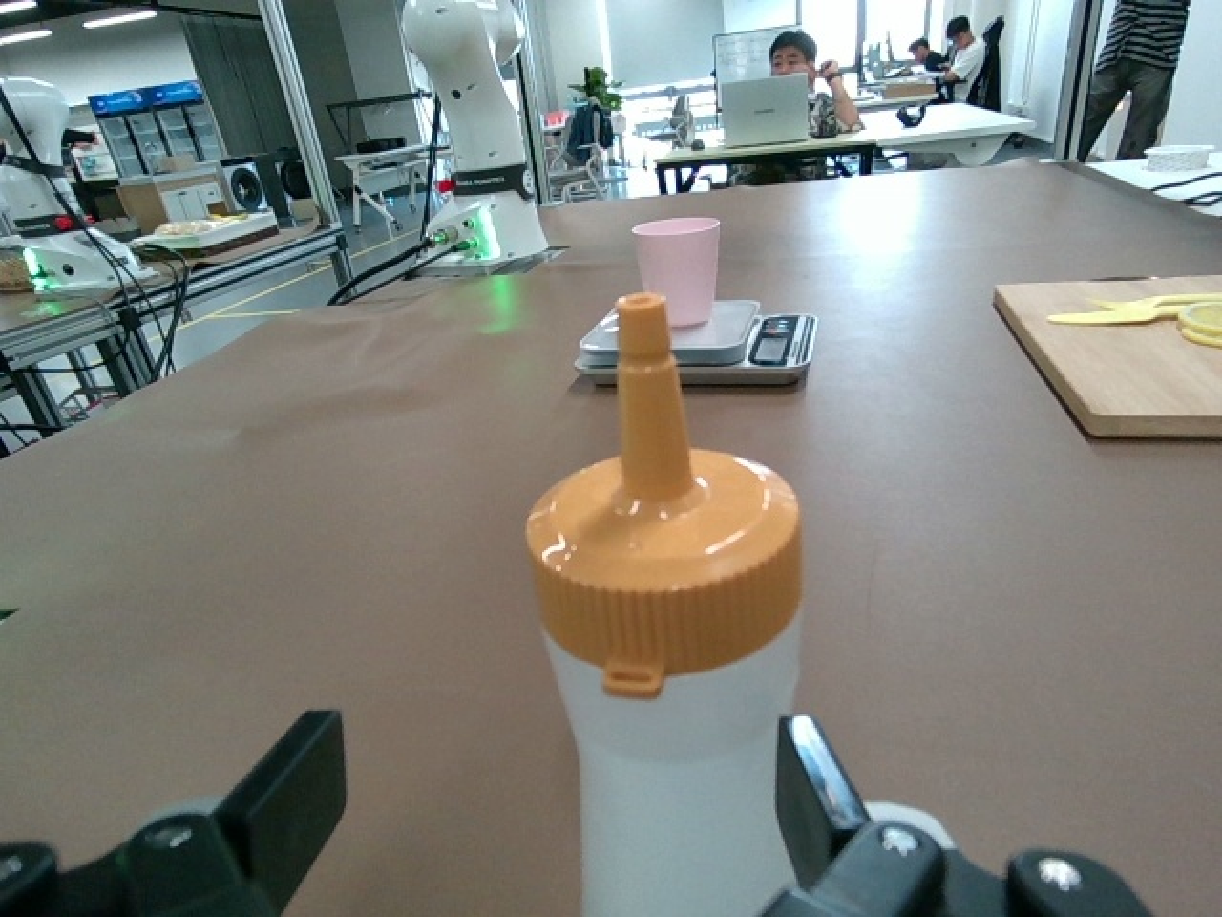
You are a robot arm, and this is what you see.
<question>What is the position of the pink cup in cm, measured from the camera along the axes x right, y down, z forward?</question>
<answer>[5.0, -17.7, 61.4]</answer>
<question>If the camera's axes are x right, y down, z forward, what are the coordinates of the bottle relative to the camera, in cm?</question>
<answer>[0.9, 1.4, 12.7]</answer>
